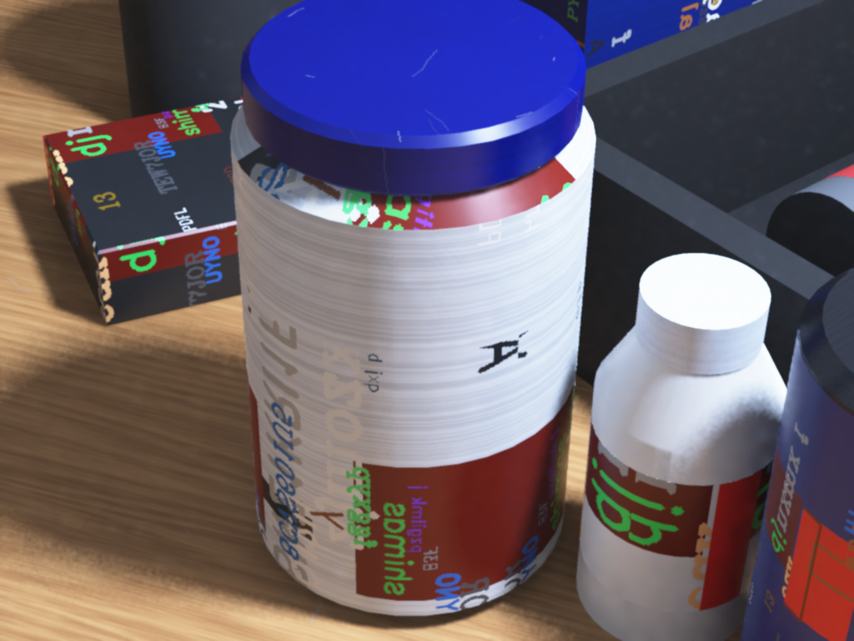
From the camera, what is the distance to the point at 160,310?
0.527 m

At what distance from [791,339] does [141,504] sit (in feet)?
0.607

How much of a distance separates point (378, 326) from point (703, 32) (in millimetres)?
218

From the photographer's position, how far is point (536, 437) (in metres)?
0.397

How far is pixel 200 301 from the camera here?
1.742 feet

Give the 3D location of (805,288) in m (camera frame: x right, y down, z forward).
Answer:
(0.097, -0.008, 0.414)

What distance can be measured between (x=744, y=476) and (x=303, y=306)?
11.1 cm

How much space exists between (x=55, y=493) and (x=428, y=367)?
14.6cm

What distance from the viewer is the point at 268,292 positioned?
0.374 m

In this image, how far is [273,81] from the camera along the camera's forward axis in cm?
35.5

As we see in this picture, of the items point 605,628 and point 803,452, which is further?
point 605,628

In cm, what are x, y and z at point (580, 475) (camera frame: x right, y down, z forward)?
(4.5, 4.5, 46.8)

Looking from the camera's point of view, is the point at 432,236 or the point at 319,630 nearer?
the point at 432,236

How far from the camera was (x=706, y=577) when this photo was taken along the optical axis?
399 millimetres

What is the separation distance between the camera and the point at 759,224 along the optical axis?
56.9 cm

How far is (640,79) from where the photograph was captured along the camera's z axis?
1.662 feet

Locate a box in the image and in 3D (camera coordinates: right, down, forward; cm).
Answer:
(150,209), at (-9.0, -3.6, 52.5)

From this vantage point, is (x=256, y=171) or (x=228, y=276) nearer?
(x=256, y=171)
